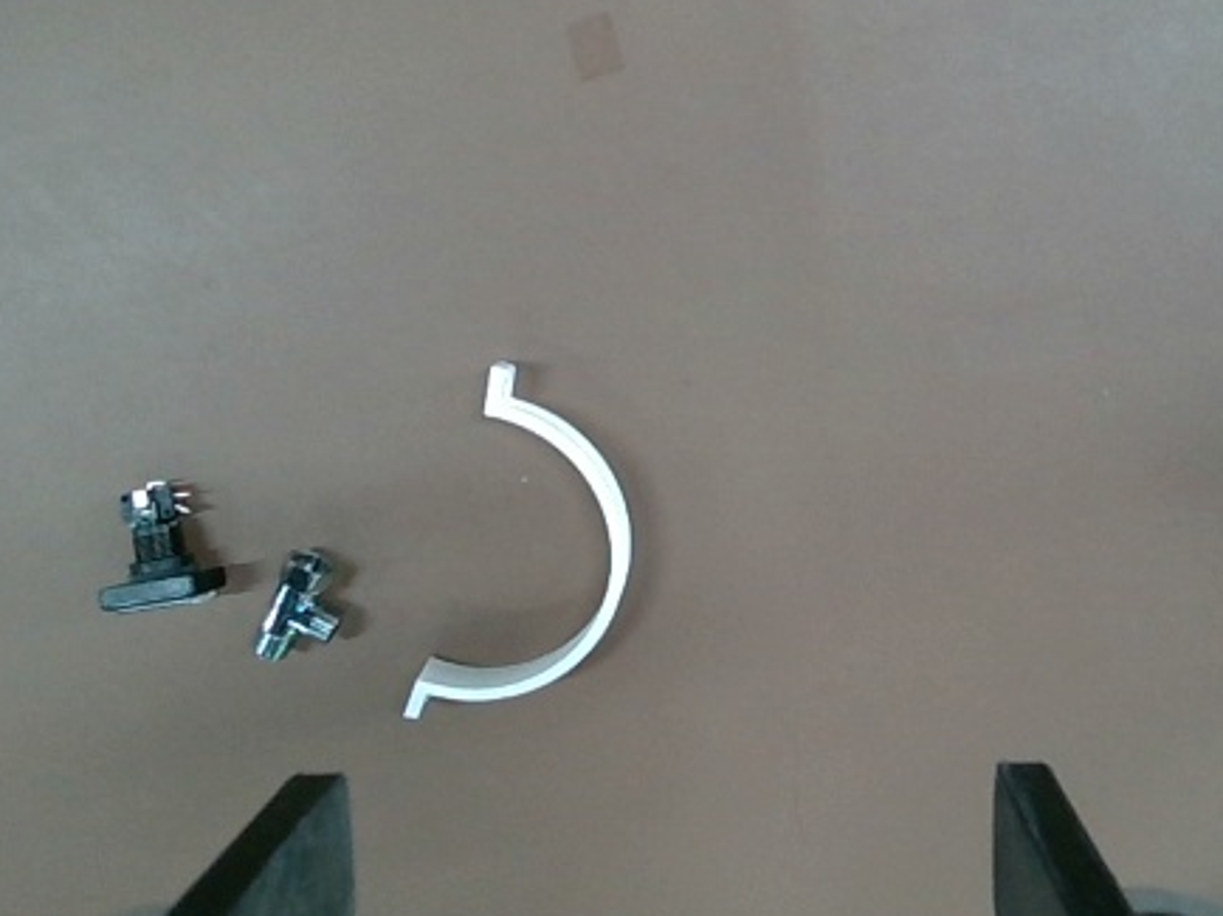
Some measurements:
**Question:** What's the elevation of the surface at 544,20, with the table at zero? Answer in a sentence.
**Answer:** It's 0 millimetres up.

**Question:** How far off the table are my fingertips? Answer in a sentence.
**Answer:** The tips are 405 millimetres up.

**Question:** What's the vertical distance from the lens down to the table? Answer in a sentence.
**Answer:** The camera is at 558 millimetres.

